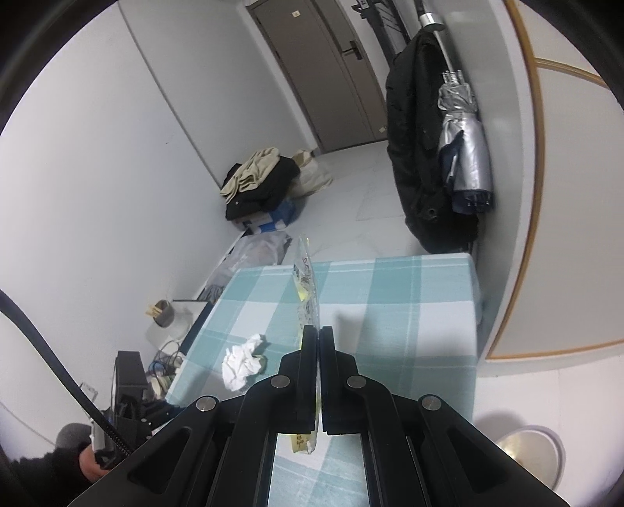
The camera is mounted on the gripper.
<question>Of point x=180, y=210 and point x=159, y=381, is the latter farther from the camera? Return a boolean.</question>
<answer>False</answer>
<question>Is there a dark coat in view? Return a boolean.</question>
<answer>True</answer>
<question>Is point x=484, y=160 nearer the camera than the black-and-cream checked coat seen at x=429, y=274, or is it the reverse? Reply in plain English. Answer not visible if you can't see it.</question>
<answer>not visible</answer>
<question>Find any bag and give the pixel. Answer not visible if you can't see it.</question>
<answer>x=306, y=285</answer>
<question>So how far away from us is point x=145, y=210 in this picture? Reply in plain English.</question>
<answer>The range from the camera to point x=145, y=210 is 35.4 in.</answer>
